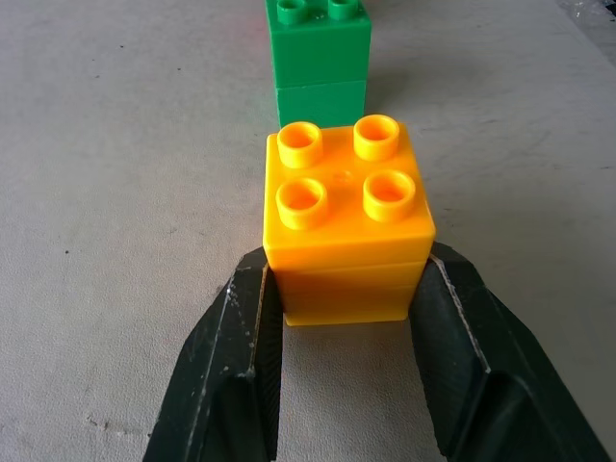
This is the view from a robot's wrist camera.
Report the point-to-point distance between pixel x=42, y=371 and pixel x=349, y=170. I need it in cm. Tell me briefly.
The distance is about 9.2 cm.
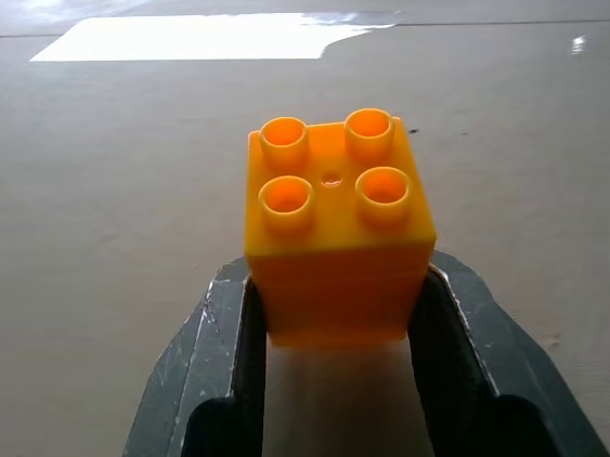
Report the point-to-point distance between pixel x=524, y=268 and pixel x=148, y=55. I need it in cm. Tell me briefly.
The distance is about 23.8 cm.
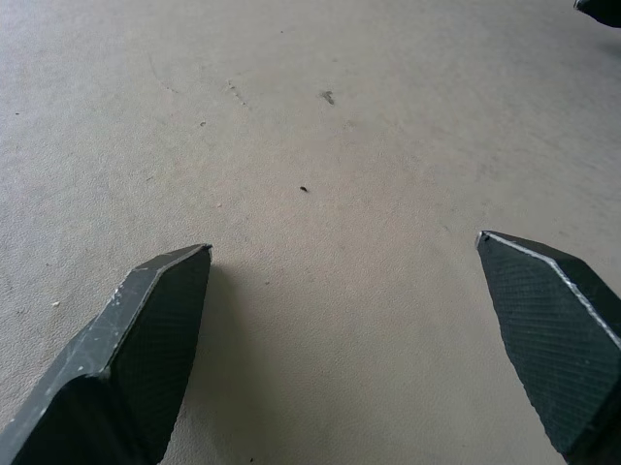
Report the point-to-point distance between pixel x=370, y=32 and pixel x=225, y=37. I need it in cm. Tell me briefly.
The distance is about 7.9 cm.
